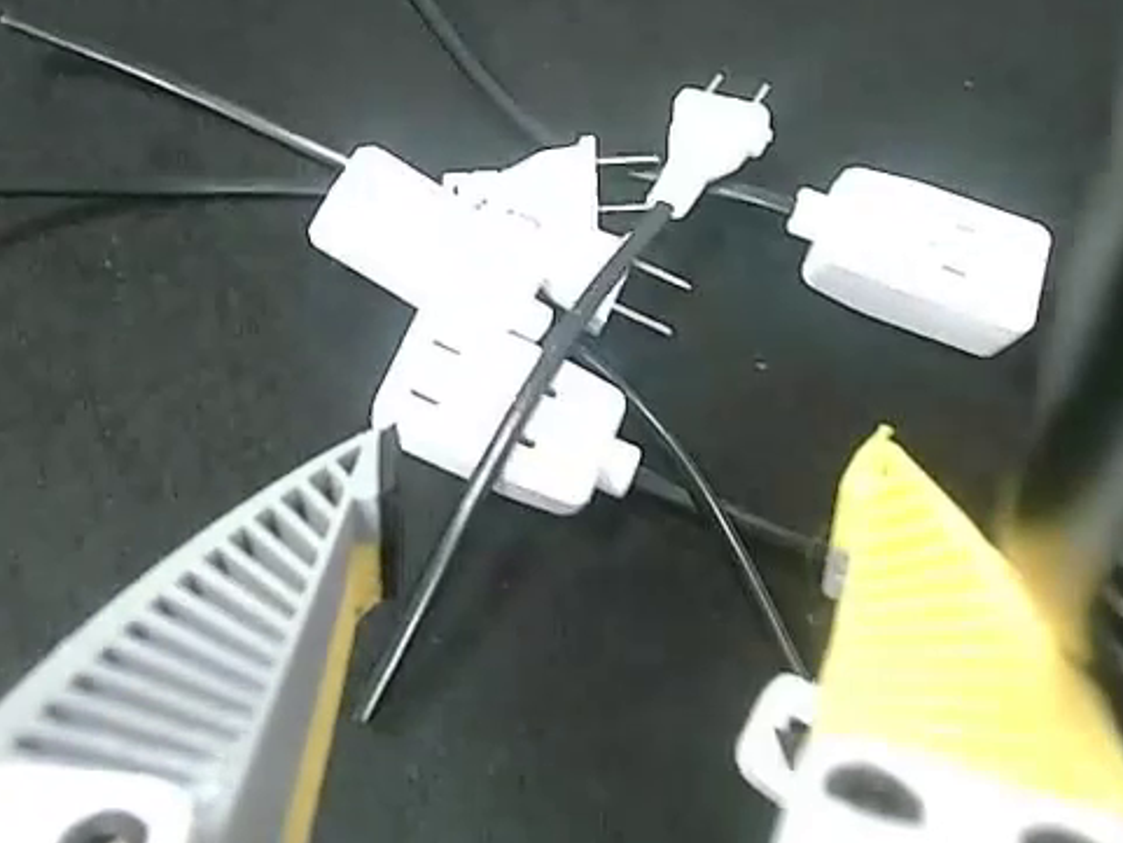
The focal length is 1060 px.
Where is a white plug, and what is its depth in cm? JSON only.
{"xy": [914, 255], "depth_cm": 24.3}
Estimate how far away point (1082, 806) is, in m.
0.069
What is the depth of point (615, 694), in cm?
21.9
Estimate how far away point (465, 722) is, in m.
0.215
